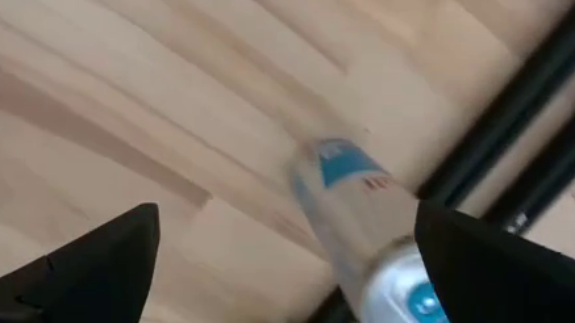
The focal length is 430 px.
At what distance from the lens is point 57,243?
272 mm

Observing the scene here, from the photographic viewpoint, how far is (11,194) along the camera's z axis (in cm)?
25.6

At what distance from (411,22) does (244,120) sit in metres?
0.12

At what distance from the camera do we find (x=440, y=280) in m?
0.10

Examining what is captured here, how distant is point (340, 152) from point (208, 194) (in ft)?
0.30

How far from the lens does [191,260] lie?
0.964 feet

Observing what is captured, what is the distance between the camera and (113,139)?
25.6 cm

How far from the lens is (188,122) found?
0.857ft

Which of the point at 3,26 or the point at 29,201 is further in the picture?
the point at 29,201

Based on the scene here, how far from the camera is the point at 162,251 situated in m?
0.29

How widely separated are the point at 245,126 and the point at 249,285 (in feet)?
0.39

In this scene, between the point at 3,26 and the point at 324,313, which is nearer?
the point at 3,26

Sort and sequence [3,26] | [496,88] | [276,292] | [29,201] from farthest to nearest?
[276,292] > [496,88] > [29,201] > [3,26]

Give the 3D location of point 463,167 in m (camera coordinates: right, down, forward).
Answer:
(0.114, 0.004, 0.288)

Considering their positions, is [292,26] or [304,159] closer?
[292,26]

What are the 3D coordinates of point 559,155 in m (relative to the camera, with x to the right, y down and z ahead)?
(0.179, -0.004, 0.295)

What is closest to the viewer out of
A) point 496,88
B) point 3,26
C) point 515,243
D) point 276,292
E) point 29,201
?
point 515,243

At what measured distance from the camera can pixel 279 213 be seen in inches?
11.55

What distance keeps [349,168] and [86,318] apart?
6.94 inches

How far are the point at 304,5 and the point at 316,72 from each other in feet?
0.13

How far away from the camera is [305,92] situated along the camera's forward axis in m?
0.27

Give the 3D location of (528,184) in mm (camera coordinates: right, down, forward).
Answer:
(163, 15, 303)

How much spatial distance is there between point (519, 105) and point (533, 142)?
3.9 cm
